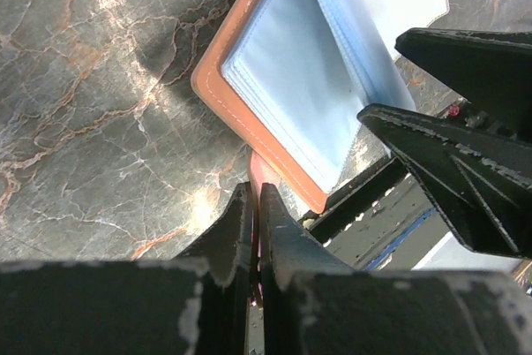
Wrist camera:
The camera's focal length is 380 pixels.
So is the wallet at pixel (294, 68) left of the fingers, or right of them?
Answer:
right
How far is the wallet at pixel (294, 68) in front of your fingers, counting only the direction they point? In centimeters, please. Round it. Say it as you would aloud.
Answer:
four centimetres
